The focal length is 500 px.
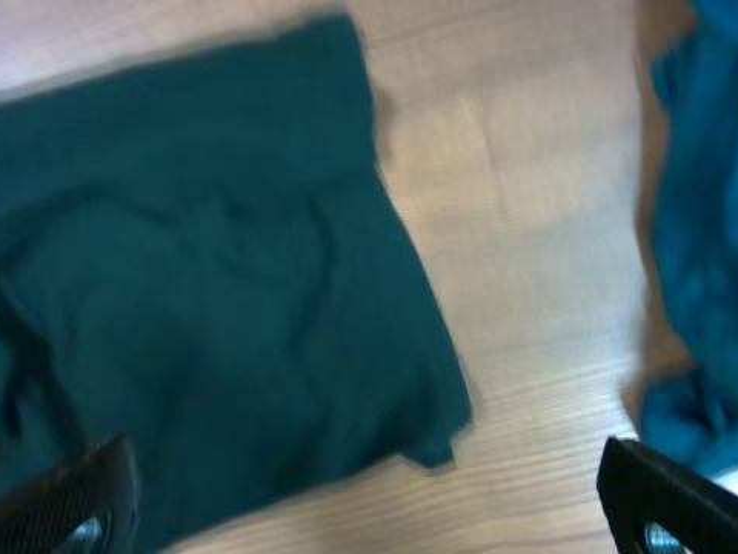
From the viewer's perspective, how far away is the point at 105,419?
40.9 cm

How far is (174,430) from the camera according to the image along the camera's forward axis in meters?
0.406

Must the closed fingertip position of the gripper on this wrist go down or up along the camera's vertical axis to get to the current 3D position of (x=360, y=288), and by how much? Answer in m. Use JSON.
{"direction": "up", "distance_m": 0.026}

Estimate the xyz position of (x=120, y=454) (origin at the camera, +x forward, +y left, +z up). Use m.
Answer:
(0.088, 0.043, -0.031)

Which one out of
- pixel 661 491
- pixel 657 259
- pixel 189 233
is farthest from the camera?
pixel 189 233

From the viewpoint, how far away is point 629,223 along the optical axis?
1.170 feet

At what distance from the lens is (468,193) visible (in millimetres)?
365

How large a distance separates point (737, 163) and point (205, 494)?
446 mm

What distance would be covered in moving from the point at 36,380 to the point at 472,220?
36.6 cm

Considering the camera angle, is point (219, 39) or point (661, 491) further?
point (219, 39)

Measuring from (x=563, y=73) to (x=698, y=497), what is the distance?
34.5 cm

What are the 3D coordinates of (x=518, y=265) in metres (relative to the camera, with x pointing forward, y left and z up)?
(0.368, -0.112, 0.009)

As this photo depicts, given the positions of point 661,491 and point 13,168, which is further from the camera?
point 13,168

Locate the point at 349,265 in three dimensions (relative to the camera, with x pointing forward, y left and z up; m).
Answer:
(0.377, 0.014, 0.009)

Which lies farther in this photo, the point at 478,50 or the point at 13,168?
the point at 13,168

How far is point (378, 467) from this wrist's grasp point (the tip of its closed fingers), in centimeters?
32.4

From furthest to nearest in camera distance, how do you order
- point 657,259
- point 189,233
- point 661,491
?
1. point 189,233
2. point 657,259
3. point 661,491

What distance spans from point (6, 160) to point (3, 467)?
0.797 ft

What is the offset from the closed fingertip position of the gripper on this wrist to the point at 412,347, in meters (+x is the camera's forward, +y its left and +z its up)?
(0.285, -0.032, -0.019)

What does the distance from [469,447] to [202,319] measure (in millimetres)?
232

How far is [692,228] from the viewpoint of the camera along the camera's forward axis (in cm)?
32.5

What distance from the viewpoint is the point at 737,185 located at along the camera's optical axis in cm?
29.3

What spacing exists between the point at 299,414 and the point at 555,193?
257 mm

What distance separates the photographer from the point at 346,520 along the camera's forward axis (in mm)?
405

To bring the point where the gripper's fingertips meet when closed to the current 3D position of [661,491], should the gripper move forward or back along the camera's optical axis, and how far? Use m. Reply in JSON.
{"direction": "back", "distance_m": 0.020}

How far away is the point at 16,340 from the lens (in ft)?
1.313

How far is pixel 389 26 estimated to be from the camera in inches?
14.07
